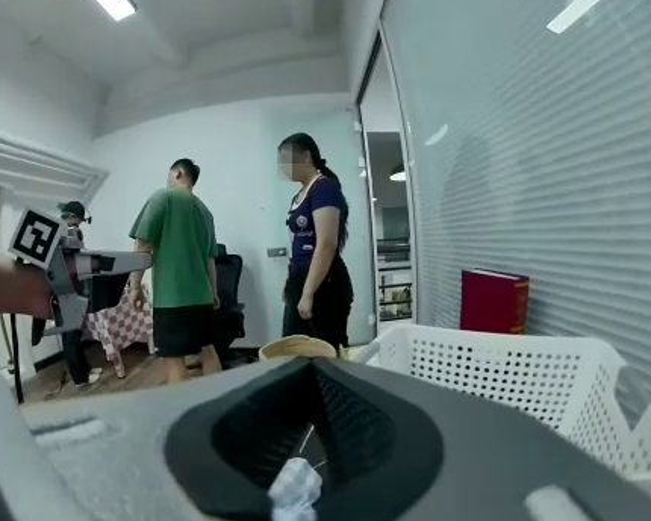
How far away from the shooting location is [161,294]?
3.461 feet

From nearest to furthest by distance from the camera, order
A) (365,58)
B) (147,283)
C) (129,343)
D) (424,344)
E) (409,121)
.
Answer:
(424,344) < (409,121) < (365,58) < (129,343) < (147,283)

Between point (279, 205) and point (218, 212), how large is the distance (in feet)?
1.984

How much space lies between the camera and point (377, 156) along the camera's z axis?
92.83 inches

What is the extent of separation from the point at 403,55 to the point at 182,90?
2.457m

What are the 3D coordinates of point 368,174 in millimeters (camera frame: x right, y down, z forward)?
(401, -779, 1996)

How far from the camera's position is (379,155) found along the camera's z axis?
2.361 metres

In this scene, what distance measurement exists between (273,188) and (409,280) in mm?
1679

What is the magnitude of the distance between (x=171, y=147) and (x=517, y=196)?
2.775 m

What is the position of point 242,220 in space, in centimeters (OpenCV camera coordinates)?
(-77.2, -37.3, 203.5)

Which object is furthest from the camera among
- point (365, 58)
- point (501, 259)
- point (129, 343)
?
point (129, 343)

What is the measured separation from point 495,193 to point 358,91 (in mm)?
1817

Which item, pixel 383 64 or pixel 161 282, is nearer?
pixel 161 282

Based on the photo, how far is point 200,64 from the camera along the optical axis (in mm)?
1908

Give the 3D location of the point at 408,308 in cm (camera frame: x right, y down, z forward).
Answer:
(89.9, 52.4, 242.2)

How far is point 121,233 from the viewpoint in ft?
6.731

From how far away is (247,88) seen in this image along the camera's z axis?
1.936m

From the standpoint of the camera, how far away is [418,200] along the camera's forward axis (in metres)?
1.013

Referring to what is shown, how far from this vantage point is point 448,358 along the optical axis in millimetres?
370

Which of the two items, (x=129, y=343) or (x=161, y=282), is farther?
(x=129, y=343)

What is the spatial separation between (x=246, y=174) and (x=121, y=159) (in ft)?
5.504

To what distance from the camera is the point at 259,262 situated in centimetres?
207.6

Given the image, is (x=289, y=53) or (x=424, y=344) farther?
(x=289, y=53)
